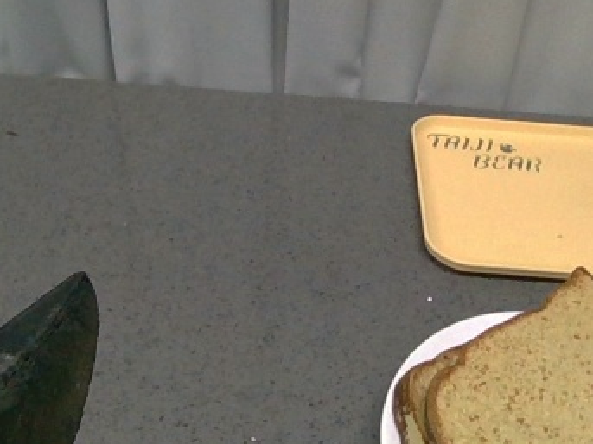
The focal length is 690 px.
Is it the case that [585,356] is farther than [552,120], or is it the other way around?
[552,120]

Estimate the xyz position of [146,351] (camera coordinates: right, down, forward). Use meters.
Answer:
(-0.097, 0.083, 0.457)

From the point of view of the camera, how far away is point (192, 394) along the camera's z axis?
16.94 inches

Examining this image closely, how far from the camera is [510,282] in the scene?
52.3 centimetres

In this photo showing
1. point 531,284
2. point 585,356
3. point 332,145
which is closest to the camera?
point 585,356

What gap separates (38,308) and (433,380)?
0.29 meters

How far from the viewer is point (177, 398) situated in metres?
0.43

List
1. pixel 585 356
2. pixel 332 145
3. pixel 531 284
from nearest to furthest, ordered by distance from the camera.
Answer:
pixel 585 356 → pixel 531 284 → pixel 332 145

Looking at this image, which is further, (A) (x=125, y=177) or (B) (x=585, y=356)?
(A) (x=125, y=177)

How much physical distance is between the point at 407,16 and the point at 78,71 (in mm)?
366

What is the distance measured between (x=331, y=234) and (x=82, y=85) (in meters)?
0.36

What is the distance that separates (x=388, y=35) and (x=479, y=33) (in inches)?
3.67

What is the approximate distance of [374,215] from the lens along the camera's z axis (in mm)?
585

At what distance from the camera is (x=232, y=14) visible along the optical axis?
0.70 metres

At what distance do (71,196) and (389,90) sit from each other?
1.154 ft

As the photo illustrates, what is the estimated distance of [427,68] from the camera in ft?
2.35

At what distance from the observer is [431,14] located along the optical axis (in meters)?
0.69

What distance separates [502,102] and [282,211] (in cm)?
30.2

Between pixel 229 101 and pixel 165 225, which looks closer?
pixel 165 225

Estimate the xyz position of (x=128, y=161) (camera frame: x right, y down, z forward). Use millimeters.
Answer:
(-154, -56, 636)

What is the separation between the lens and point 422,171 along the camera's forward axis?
632mm

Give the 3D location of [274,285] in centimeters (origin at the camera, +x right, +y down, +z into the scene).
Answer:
(-1.6, 4.6, 51.1)

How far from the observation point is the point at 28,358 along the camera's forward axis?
0.265 feet
